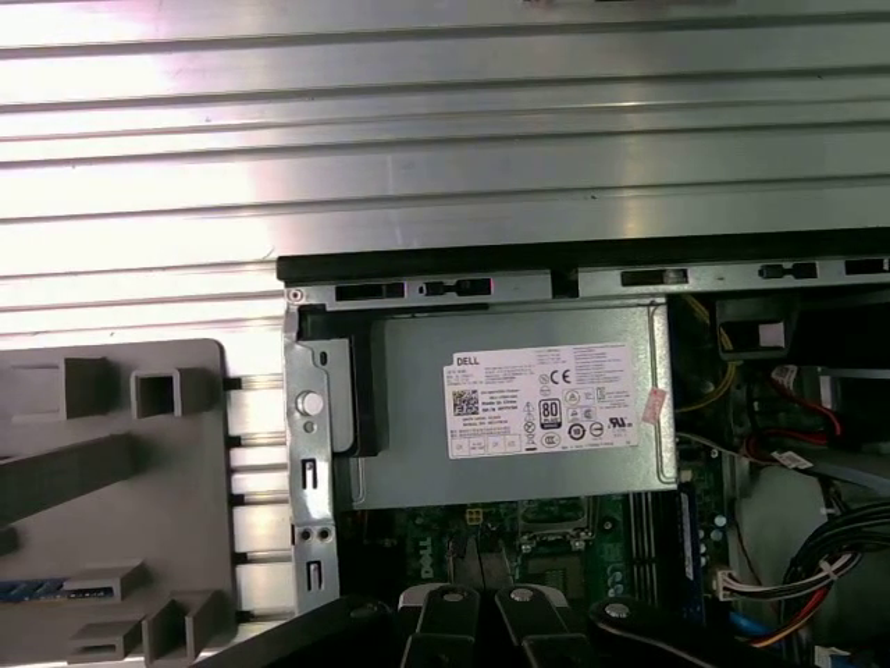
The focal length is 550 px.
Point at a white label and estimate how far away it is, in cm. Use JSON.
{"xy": [563, 397], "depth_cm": 22.3}
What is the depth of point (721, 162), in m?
0.391
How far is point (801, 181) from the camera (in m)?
0.391
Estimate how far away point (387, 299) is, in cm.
21.3
